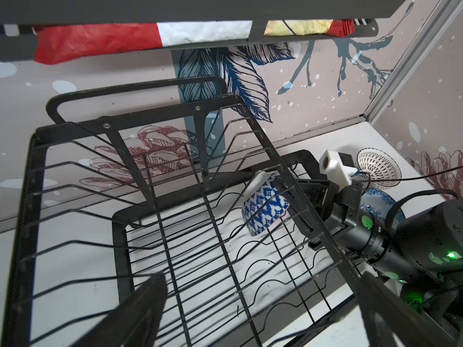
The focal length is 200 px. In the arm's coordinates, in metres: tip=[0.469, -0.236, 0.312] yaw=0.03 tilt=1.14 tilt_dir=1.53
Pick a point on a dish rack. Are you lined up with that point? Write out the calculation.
Dish rack: pixel (150, 218)
Where the gripper would land if it went straight down: (231, 320)
Offset right in the image ≈ -0.167 m
Offset up in the image ≈ 0.147 m
Image right, in the arm's axes = (cos(yaw), sin(yaw)) = (cos(0.03), sin(0.03)) = (1.000, 0.030)
Image up, in the arm's axes = (-sin(yaw), cos(yaw)) = (-0.030, 1.000)
Move = offset right * image right + offset up * image up = -0.167 * (1.000, 0.030) + 0.147 * (-0.030, 1.000) = (-0.171, 0.142) m
Target = tip + move = (0.469, -0.236) + (-0.171, 0.142) = (0.298, -0.094) m
Length of the move = sqrt((-0.171)^2 + 0.142^2) = 0.222 m
Lined up (within 0.02 m)? 0.222 >= 0.02, so no
